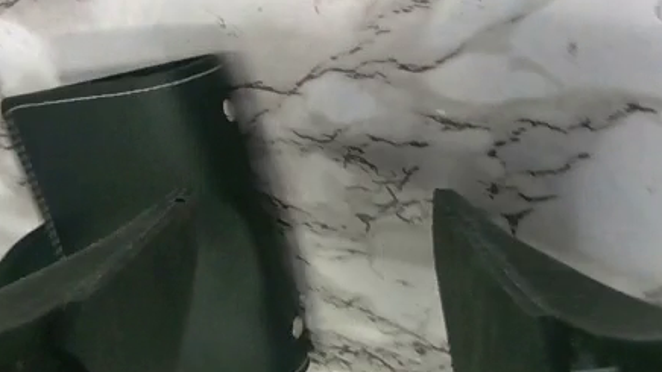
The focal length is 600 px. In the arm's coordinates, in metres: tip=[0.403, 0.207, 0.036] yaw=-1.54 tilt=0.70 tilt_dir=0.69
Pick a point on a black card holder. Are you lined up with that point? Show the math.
Black card holder: pixel (108, 143)
Spot straight below the gripper: (351, 175)
Gap right in the image ≈ -0.065 m
Gap up in the image ≈ 0.008 m
Image right, in the arm's axes = (cos(yaw), sin(yaw)) = (cos(-1.54), sin(-1.54)) = (0.031, -1.000)
Image up, in the arm's axes = (-sin(yaw), cos(yaw)) = (1.000, 0.031)
Move = gap right × image right + gap up × image up = -0.065 × (0.031, -1.000) + 0.008 × (1.000, 0.031) = (0.006, 0.065) m
Goal = tip + move = (0.403, 0.207) + (0.006, 0.065) = (0.409, 0.272) m
Distance to move = √(0.006² + 0.065²) = 0.065 m
Lined up (within 0.02 m)? 0.065 ≥ 0.02, so no
